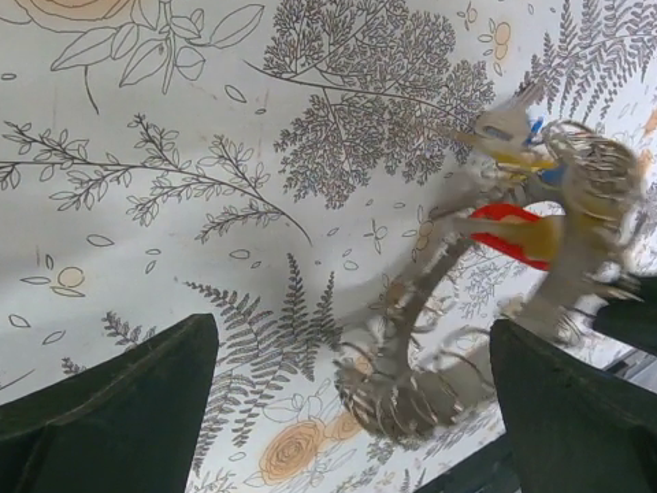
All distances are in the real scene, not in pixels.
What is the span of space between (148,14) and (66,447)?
118mm

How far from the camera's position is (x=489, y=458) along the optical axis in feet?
1.559

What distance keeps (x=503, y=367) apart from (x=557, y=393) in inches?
1.42

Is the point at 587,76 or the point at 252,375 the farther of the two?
the point at 587,76

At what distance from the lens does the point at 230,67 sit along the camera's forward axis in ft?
0.559

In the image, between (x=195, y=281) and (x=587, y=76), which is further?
(x=587, y=76)

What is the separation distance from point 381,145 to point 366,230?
0.039m

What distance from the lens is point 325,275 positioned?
0.776 ft

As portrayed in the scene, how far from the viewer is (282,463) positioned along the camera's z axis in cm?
27.8

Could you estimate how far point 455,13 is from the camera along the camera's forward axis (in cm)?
21.7

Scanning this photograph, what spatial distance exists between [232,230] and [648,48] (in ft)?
0.972

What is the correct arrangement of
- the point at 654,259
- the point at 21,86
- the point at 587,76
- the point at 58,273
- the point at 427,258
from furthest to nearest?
the point at 654,259, the point at 587,76, the point at 427,258, the point at 58,273, the point at 21,86

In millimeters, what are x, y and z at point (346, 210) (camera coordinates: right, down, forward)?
(8, -15, 228)

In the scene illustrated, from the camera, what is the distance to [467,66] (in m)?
0.235

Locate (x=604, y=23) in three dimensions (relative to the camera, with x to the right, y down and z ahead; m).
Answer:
(0.150, -0.121, 0.286)

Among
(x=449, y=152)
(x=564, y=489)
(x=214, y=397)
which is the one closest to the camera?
(x=564, y=489)

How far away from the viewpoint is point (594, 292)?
0.140 metres

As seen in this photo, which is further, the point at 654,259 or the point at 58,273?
the point at 654,259

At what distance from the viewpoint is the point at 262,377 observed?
240 mm

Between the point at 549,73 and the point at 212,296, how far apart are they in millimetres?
205

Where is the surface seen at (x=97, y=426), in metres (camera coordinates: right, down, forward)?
(-0.036, 0.028, 0.084)

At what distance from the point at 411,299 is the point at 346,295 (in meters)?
0.044

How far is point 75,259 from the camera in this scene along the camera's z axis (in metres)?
0.167
